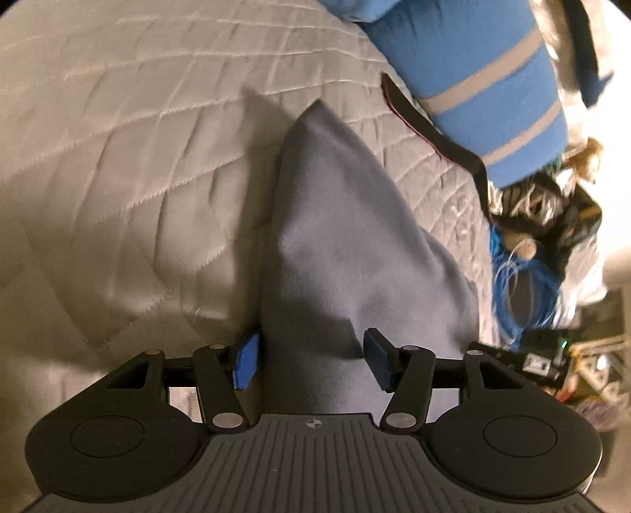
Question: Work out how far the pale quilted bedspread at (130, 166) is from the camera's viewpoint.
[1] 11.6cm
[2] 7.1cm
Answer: 1

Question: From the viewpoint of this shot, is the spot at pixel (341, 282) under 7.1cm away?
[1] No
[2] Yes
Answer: 1

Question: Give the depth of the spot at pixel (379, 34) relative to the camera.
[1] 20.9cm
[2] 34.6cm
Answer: 2

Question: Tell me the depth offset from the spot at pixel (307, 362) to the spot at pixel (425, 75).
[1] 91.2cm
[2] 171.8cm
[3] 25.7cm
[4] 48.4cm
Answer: 3

